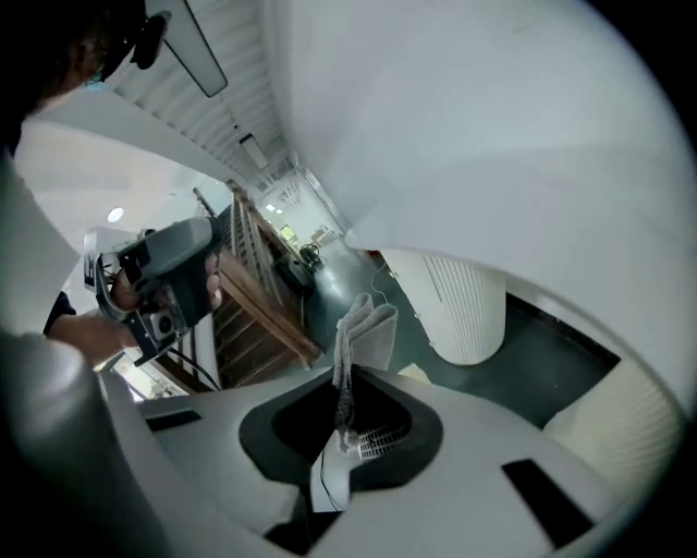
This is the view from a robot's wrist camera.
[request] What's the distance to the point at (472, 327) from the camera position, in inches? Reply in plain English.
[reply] Seen from the camera, the point at (472, 327) lies at a depth of 19.2 inches.
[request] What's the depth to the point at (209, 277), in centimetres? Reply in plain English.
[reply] The point at (209, 277) appears at a camera distance of 13.6 centimetres.
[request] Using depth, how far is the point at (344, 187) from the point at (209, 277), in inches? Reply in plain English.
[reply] The point at (344, 187) and the point at (209, 277) are 81.4 inches apart.
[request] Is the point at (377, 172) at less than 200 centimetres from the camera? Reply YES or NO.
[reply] YES
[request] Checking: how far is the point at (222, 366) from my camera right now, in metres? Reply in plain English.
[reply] The point at (222, 366) is at a depth of 1.524 metres.
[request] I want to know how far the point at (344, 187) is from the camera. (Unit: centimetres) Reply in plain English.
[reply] The point at (344, 187) sits 185.5 centimetres from the camera.
